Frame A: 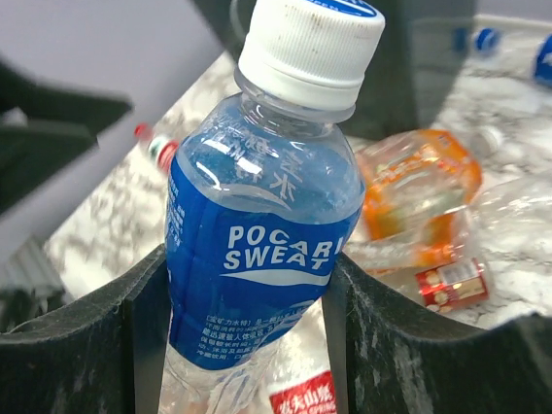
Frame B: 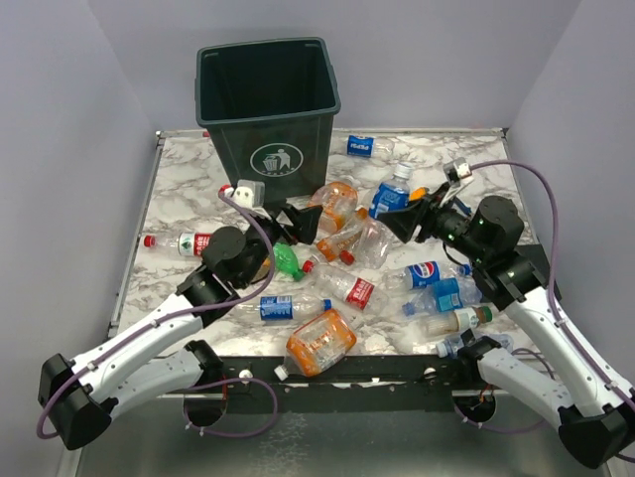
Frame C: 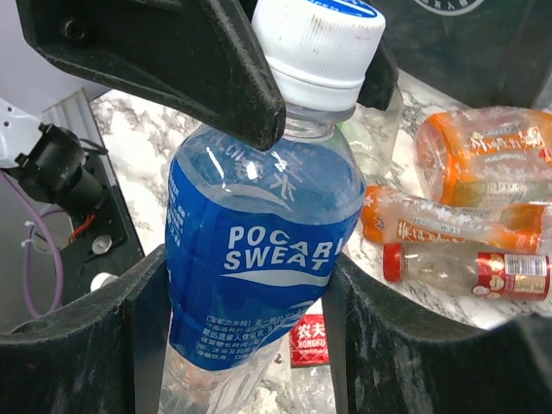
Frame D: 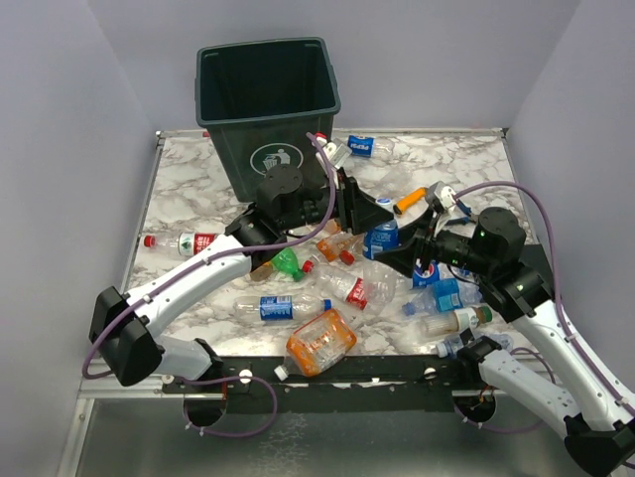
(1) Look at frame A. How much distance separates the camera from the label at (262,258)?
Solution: roughly 9.8 cm
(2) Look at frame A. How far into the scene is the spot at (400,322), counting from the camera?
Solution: roughly 7.3 cm
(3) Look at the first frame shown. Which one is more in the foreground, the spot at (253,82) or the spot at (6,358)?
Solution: the spot at (6,358)
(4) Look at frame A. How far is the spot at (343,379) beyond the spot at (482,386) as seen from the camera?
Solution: roughly 6.1 cm
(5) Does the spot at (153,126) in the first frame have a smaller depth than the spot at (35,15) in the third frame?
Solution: nope
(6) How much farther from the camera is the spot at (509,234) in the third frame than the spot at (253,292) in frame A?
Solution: 20.5 cm
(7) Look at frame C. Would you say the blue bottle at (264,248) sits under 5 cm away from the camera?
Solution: nope
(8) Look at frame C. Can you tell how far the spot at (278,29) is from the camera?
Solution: roughly 8.4 cm
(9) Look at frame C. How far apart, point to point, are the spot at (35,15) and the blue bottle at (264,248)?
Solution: roughly 8.9 cm
